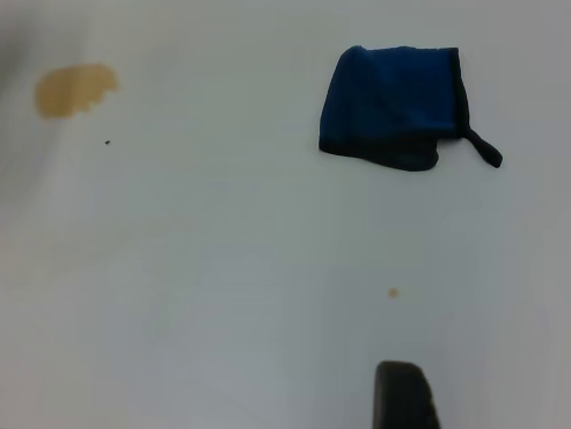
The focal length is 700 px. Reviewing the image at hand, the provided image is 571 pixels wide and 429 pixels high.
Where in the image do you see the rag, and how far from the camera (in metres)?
(392, 106), 0.602 metres

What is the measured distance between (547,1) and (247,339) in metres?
0.452

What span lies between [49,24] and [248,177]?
0.260 m

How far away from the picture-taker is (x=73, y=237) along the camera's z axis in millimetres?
537

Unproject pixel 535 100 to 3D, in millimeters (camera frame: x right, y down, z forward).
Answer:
(217, -99, 623)

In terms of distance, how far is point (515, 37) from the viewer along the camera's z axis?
66.5 cm

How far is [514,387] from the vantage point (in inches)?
18.89

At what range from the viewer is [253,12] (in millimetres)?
679

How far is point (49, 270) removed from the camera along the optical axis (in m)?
0.521

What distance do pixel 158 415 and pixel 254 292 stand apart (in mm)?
109

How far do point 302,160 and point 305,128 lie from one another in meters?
0.035

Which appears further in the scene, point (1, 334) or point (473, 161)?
point (473, 161)

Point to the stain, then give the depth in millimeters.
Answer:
[74, 89], 620 millimeters

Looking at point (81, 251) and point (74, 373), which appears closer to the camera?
point (74, 373)

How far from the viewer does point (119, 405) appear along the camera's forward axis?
1.533ft

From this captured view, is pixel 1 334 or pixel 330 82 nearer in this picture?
pixel 1 334

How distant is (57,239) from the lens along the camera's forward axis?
536 millimetres

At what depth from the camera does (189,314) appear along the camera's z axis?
0.504 metres

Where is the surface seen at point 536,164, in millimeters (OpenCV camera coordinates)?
(205, -41, 584)
